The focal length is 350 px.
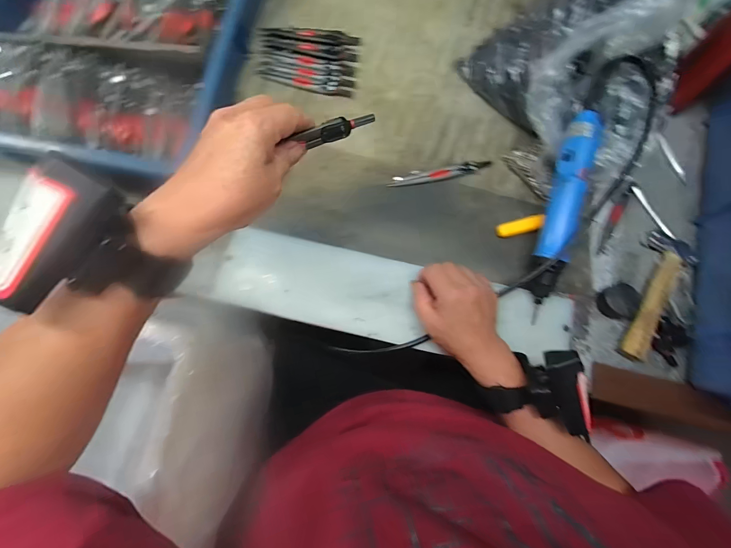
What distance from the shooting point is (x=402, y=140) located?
0.450 metres

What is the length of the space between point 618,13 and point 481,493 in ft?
1.417

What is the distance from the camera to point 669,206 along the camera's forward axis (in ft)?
1.535

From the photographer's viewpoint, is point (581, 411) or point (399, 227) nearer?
point (581, 411)

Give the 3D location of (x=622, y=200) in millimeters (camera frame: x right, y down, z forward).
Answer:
(322, -92, 433)

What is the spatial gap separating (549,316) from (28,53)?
25.50 inches

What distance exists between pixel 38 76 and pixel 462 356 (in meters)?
0.551

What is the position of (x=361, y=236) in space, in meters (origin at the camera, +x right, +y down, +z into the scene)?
(-0.006, -0.049, 0.452)

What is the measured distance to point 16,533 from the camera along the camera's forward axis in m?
0.157

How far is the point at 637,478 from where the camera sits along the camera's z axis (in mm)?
752

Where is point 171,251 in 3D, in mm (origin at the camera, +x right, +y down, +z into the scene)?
(-110, -13, 196)

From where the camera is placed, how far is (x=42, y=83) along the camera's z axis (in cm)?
38.5

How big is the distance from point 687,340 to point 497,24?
48.2 cm

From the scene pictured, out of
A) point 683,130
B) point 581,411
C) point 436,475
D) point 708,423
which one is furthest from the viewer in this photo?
point 683,130

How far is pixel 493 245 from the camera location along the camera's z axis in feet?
1.397

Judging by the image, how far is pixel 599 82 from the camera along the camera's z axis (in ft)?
1.247

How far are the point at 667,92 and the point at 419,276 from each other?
328 millimetres

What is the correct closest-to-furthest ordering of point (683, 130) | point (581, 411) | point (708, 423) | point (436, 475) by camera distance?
1. point (436, 475)
2. point (581, 411)
3. point (708, 423)
4. point (683, 130)

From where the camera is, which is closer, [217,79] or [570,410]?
[570,410]

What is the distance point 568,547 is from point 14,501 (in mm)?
295

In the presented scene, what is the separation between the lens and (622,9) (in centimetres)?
32.7

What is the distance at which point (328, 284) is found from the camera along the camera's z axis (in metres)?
0.403

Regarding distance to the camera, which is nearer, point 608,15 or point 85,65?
point 608,15
